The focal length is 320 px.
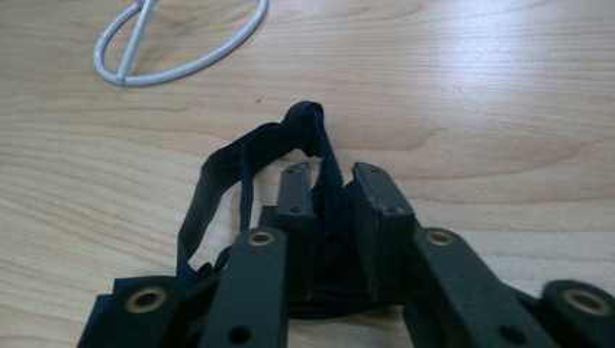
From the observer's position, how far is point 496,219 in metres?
0.110

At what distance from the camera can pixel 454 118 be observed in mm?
137

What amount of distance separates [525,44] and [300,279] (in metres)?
0.158

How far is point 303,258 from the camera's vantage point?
0.248 ft

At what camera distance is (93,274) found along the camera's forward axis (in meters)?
0.132

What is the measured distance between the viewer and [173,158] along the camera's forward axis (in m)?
0.160

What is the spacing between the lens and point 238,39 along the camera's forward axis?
202mm

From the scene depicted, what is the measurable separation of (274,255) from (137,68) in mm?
207

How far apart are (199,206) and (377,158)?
0.075 meters

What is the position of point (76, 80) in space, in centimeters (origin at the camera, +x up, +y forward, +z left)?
(6.7, 22.6, 16.7)

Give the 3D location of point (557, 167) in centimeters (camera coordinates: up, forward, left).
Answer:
(0.2, 11.5, -9.2)

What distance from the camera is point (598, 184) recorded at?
0.357 feet

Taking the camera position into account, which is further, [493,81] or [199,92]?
[199,92]

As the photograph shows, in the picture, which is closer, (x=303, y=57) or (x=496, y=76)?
(x=496, y=76)

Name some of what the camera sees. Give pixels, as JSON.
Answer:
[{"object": "bow tie", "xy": [238, 164]}]

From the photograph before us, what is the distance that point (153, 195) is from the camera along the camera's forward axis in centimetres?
15.0

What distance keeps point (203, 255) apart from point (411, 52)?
14.1 centimetres

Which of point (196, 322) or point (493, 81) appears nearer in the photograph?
point (196, 322)
